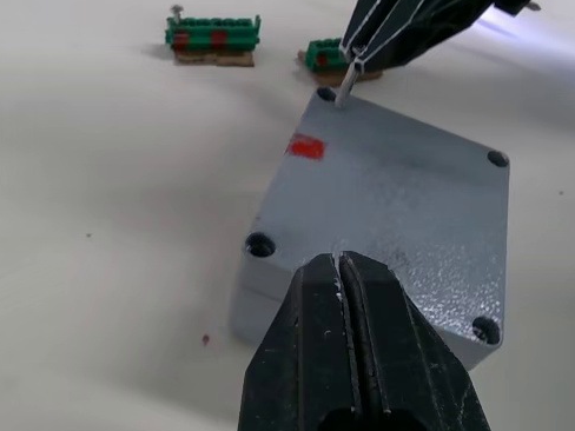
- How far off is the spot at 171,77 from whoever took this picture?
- Looks like 21.3 cm.
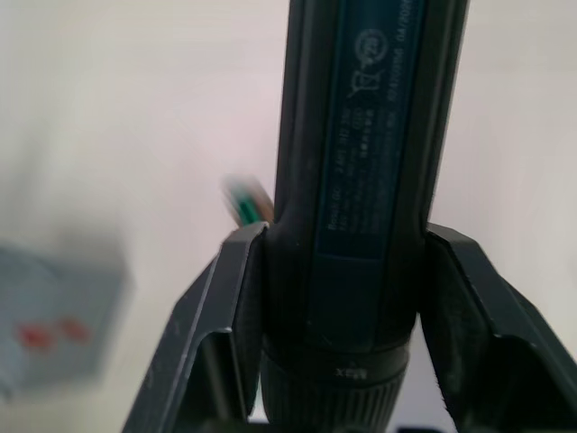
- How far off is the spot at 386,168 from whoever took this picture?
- Looks like 6.4 cm.
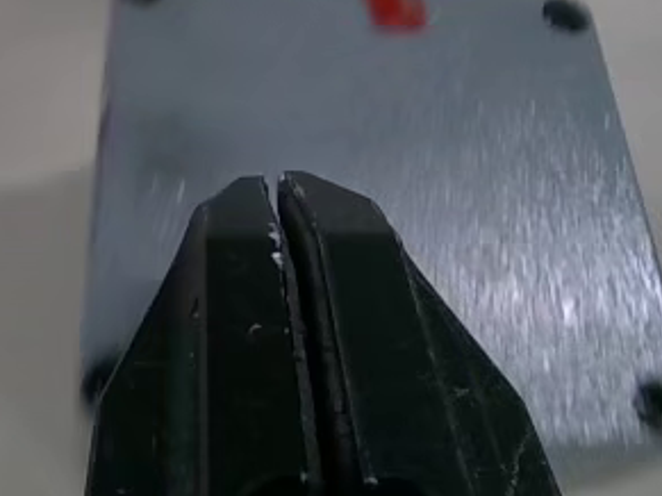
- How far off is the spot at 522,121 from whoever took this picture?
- Looks like 12.4 cm.
